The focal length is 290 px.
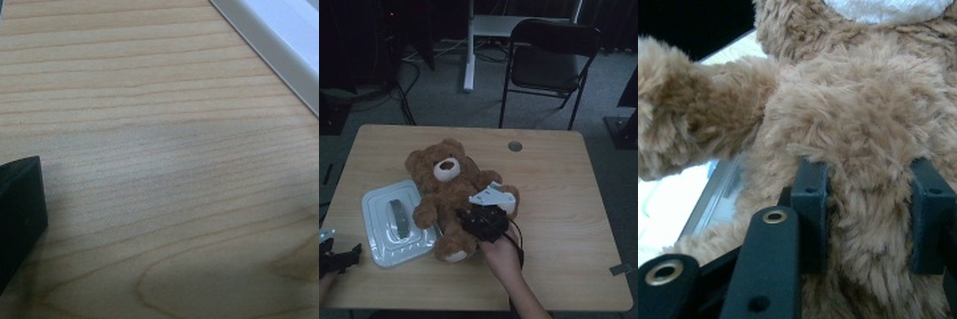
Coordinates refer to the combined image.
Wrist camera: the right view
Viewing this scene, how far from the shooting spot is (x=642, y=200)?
1.026 feet

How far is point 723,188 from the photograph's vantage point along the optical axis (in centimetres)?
28.9

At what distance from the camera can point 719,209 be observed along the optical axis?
28.0 cm

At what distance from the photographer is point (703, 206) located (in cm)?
28.4

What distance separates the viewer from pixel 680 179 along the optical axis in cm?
32.2

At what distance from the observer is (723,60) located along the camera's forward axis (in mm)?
457

